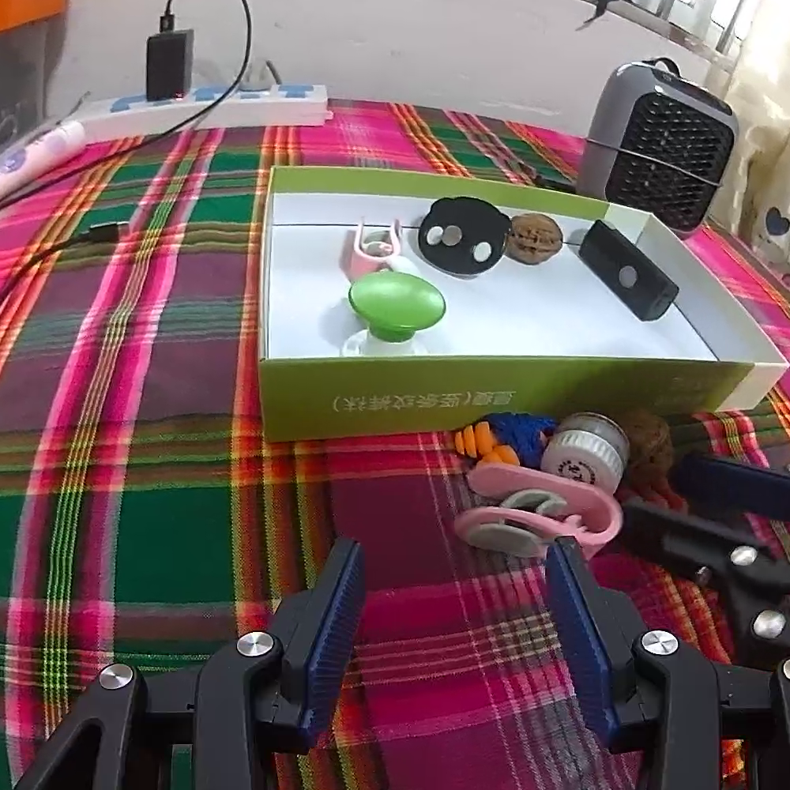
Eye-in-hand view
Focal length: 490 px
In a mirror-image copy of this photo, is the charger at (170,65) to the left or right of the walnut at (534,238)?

right

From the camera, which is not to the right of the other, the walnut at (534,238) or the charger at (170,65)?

the charger

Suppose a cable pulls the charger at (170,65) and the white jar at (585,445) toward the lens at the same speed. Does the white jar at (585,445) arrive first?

yes

